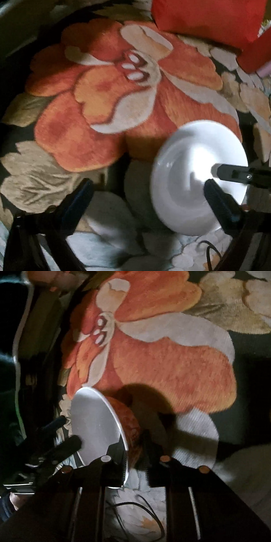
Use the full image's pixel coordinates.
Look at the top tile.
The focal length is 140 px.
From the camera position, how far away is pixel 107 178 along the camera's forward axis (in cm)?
14.4

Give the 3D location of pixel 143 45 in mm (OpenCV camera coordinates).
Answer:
(9, -156, 201)

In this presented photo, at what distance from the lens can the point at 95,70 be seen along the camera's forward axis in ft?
0.57

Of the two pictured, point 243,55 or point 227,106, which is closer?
point 227,106

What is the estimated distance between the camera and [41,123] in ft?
0.48

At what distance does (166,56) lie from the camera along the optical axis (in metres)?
0.20

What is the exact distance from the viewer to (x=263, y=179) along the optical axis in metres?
0.07

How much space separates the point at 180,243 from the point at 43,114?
0.25m

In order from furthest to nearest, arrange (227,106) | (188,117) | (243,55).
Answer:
1. (243,55)
2. (227,106)
3. (188,117)

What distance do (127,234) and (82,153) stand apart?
110 mm

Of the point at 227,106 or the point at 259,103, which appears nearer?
the point at 227,106

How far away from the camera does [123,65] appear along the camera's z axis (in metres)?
0.18

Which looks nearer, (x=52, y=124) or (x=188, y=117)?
(x=52, y=124)

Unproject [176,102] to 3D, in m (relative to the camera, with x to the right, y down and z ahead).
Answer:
(0.056, -0.047, 0.181)

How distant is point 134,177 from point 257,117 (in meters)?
0.29

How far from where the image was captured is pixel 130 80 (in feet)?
0.58

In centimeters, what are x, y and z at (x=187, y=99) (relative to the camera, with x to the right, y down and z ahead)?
(7.5, -5.3, 18.5)

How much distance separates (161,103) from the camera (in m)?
0.18

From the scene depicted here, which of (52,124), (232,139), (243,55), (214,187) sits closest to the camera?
(214,187)

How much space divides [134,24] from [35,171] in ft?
1.01

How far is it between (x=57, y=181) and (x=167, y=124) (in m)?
0.15

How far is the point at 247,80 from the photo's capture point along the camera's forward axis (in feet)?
0.78

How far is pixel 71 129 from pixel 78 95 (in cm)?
4.5
